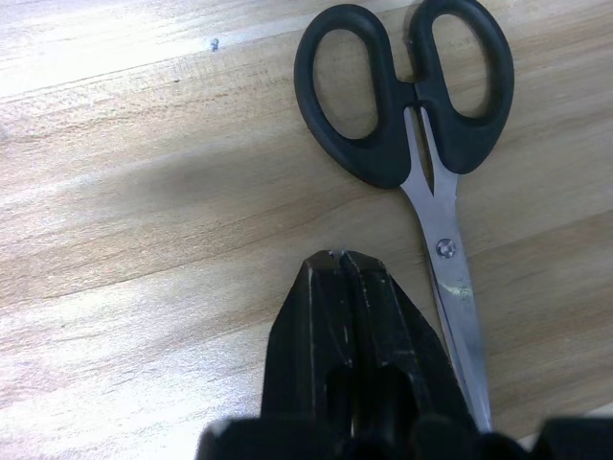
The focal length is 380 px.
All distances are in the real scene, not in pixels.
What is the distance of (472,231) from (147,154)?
0.326 feet

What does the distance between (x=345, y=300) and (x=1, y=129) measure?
4.15 inches

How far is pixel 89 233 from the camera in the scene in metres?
0.104

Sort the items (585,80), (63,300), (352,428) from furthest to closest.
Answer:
1. (585,80)
2. (63,300)
3. (352,428)

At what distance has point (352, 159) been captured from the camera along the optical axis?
0.108m

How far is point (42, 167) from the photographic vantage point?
0.341 feet

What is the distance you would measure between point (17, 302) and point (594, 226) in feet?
0.574

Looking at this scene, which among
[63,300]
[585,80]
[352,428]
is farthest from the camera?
[585,80]

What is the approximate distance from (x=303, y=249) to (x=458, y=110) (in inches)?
2.55

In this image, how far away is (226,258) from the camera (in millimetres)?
108

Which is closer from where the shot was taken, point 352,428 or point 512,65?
point 352,428

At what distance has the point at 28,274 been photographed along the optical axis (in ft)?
0.336

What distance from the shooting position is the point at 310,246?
11.0 centimetres

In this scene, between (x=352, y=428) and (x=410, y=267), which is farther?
(x=410, y=267)

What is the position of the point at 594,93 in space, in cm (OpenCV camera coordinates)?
(9.6, -4.7, 12.3)

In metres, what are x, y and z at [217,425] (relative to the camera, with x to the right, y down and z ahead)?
(-0.012, 0.025, 0.049)

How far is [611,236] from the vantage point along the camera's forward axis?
0.122 m

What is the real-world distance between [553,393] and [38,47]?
0.185m

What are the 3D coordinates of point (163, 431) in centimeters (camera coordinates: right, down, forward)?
(-4.0, 5.5, 10.4)

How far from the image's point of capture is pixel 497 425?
114mm

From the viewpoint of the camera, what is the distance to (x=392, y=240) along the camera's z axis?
11.3cm

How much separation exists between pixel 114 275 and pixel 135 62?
0.061 meters
